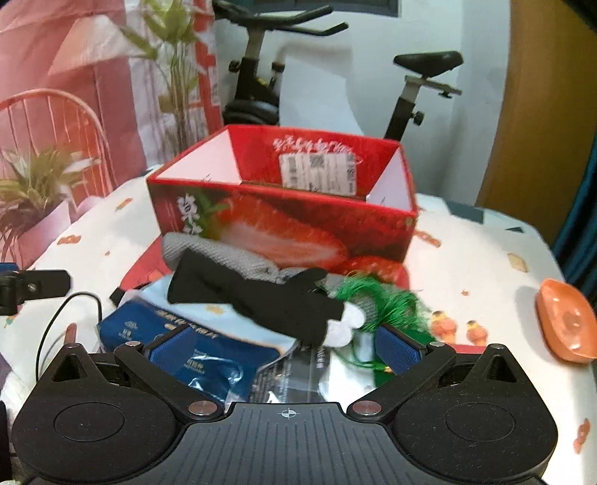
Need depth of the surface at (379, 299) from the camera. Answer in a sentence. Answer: The camera sees the surface at (379, 299) at a depth of 26.5 centimetres.
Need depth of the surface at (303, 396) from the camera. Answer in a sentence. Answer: The camera sees the surface at (303, 396) at a depth of 22.4 centimetres.
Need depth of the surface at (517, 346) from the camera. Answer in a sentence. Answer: The camera sees the surface at (517, 346) at a depth of 24.7 centimetres.
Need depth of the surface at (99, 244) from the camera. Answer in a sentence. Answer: The camera sees the surface at (99, 244) at a depth of 41.6 centimetres.
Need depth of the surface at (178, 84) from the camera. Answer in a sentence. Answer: The camera sees the surface at (178, 84) at a depth of 65.4 centimetres.
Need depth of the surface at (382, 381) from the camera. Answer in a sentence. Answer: The camera sees the surface at (382, 381) at a depth of 23.7 centimetres.
